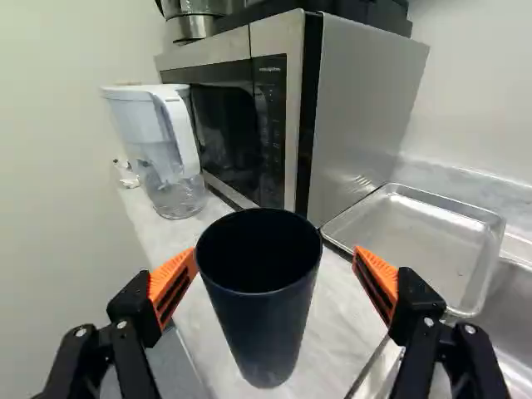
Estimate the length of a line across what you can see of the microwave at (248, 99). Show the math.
Real size ≈ 62.4 cm
Edge pixels: (160, 73), (399, 144)
Apparent size = √((399 - 160)² + (144 - 73)²) = 249 px
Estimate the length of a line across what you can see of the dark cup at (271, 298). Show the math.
Real size ≈ 7.1 cm
Edge pixels: (204, 283), (308, 307)
Apparent size = √((308 - 204)² + (307 - 283)²) = 107 px
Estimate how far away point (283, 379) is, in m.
0.197
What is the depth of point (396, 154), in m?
0.502
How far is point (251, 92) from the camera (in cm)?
27.5
